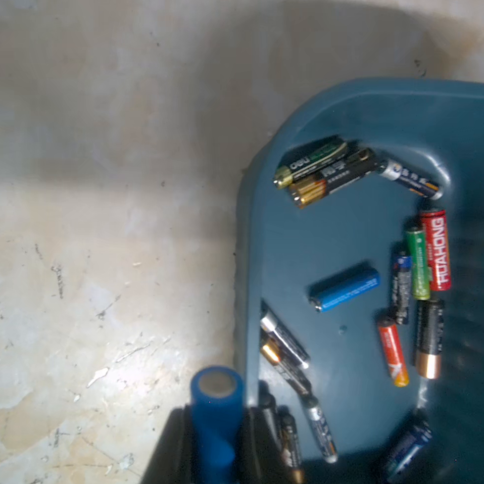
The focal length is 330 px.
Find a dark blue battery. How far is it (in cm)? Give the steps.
Position in the image: (412, 440)
Endpoints: (382, 483), (426, 422)
Span in pixels = √((426 - 382)² + (483 - 422)²) = 75 px
True span ≈ 4.8 cm
Distance = focal length × true span / span in pixels = 330 × 4.8 / 75 = 21.1 cm
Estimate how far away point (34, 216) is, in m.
0.166
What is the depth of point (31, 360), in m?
0.176
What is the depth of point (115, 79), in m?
0.164
